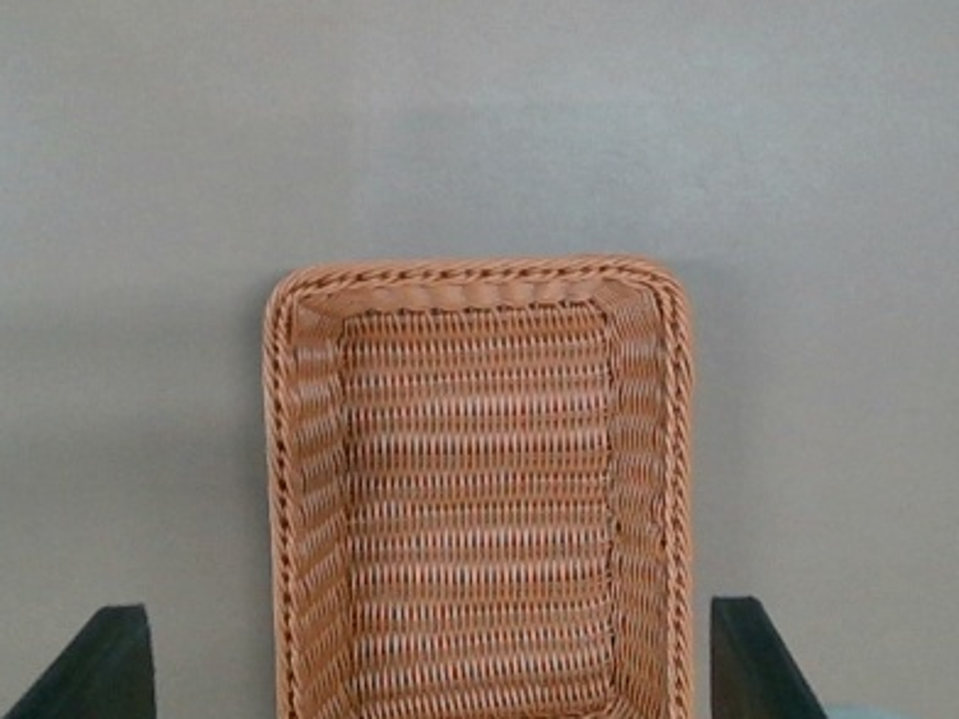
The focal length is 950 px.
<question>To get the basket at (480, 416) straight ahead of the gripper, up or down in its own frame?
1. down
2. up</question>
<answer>1</answer>
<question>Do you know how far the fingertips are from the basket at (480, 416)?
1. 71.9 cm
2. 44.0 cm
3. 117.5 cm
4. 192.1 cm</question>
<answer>2</answer>
